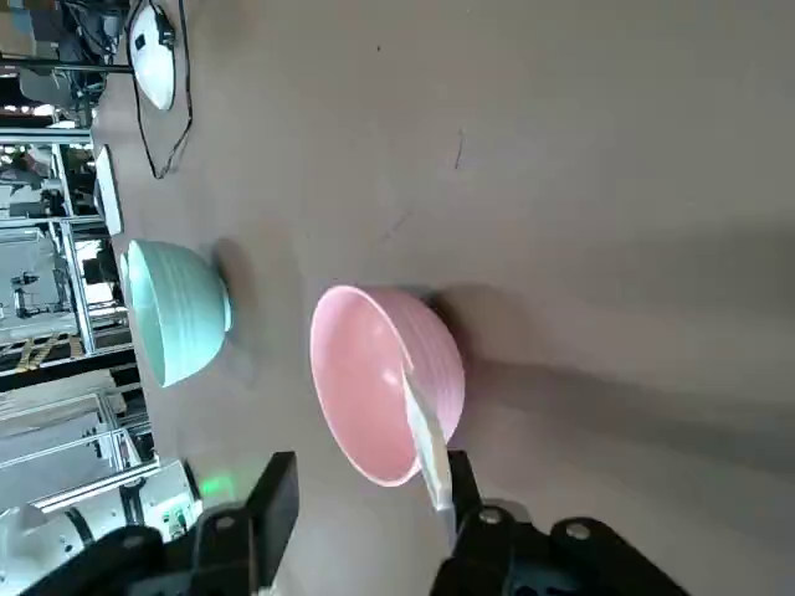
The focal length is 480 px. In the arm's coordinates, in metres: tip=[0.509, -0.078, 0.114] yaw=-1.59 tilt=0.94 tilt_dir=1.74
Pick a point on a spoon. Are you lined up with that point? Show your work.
Spoon: at (422, 428)
Spot straight below the gripper: (428, 444)
Gap right in the picture ≈ -0.007 m
Gap up in the picture ≈ 0.002 m
Picture right, in the arm's axes = (cos(yaw), sin(yaw)) = (cos(-1.59), sin(-1.59)) = (-0.019, -1.000)
Picture up, in the arm's axes = (-sin(yaw), cos(yaw)) = (1.000, -0.019)
Move = gap right × picture right + gap up × picture up = -0.007 × (-0.019, -1.000) + 0.002 × (1.000, -0.019) = (0.002, 0.007) m
New position = tip + move = (0.509, -0.078) + (0.002, 0.007) = (0.511, -0.071) m
Length of the move = √(0.002² + 0.007²) = 0.007 m
Lined up (within 0.02 m)? 0.007 < 0.02, so yes
